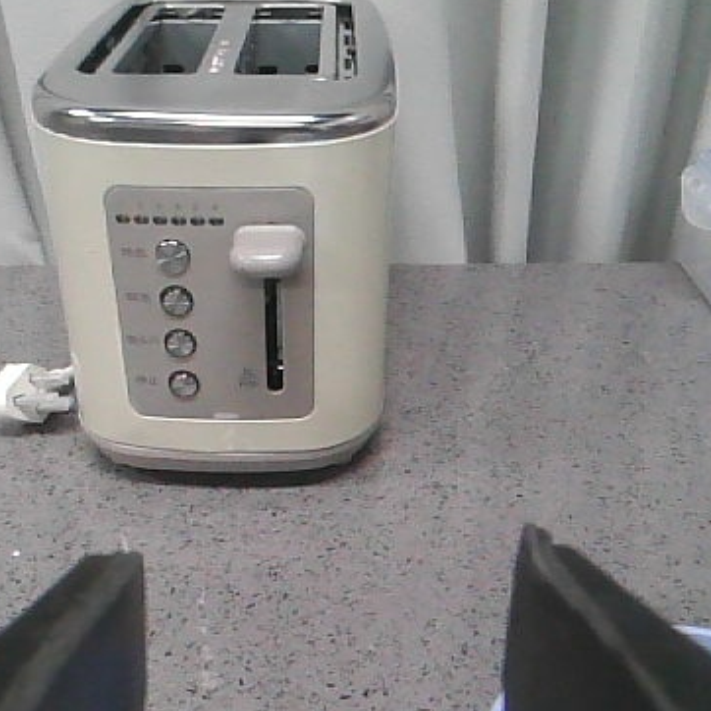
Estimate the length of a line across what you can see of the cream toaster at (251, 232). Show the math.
Actual span ≈ 14.0 cm
Edge pixels: (52, 232), (387, 232)
Span in the image = 387 - 52 = 335 px
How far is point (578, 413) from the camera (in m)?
0.517
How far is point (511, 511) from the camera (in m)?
0.449
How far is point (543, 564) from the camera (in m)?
0.108
